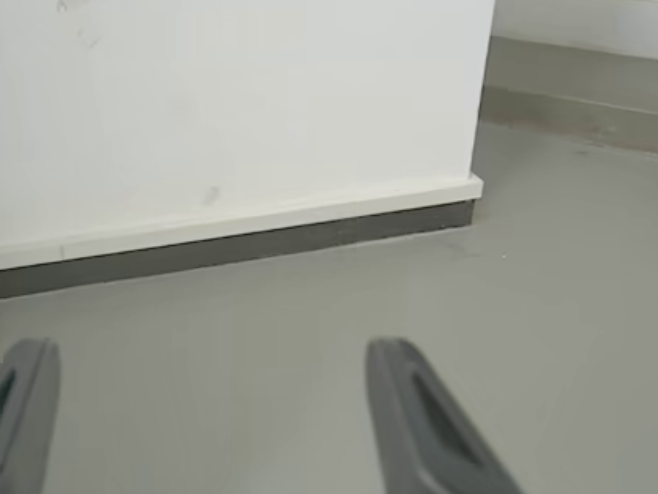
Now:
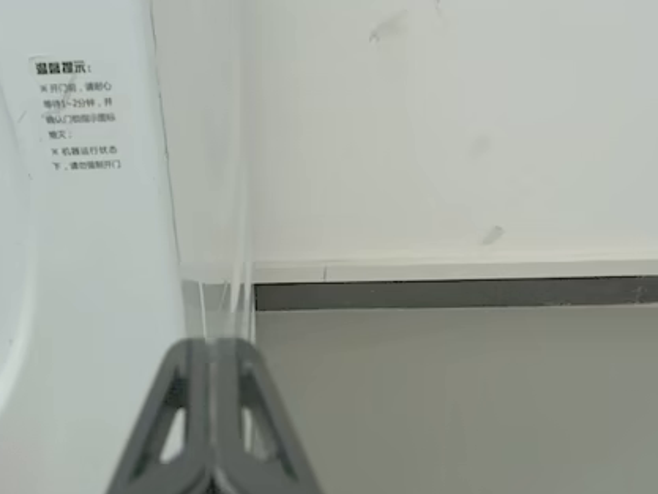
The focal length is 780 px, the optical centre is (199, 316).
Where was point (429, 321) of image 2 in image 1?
[163, 286]
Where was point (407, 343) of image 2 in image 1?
[143, 311]
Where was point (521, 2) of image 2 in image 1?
out of view
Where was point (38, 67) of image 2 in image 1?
out of view
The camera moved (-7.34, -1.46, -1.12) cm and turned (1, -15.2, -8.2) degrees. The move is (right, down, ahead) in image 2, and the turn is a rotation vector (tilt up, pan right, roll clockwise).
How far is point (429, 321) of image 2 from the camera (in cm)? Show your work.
Same point in image 1: (163, 286)
Lens distortion: small
With the camera's turn undone = (163, 286) rotated by (-1, 15.2, 8.2) degrees = (376, 309)
Shift in x = 376 − 429 = -53 px
Pixels from centre = 376 − 199 = 177 px
Depth = (focal length × move right − pixels from centre × move ahead) / shift = (780 × (-7.34) − 177 × (-1.12)) / (-53) = (-5725.2 − (-198.24)) / (-53) = -5526.96 / (-53) = 104.3 cm
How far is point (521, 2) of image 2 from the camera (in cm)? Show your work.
Same point in image 1: out of view, so can't triangulate
Depth by eye ≈ 82.7 cm
